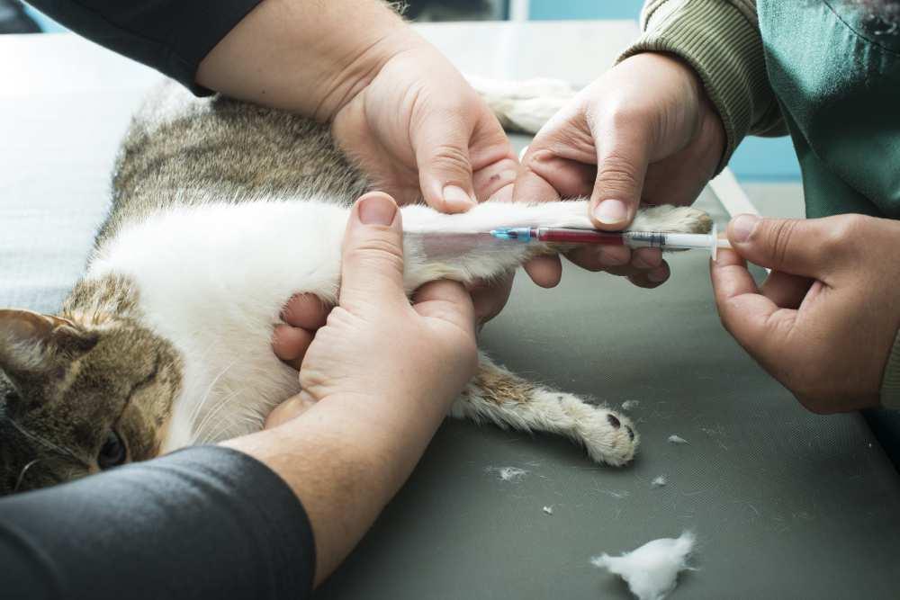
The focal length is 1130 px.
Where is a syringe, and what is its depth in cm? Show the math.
Location: (613, 237)
Endpoints: (490, 232), (730, 245)
Size in the image = sqrt((730 - 490)^2 + (245 - 232)^2) = 240 px
Physical size: about 10.3 cm
Depth = focal length * physical size / size in the image = 1130 * 10.3 / 240 = 48.5 cm
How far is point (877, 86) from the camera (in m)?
0.458
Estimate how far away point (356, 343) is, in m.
0.434
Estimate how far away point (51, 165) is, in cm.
65.6
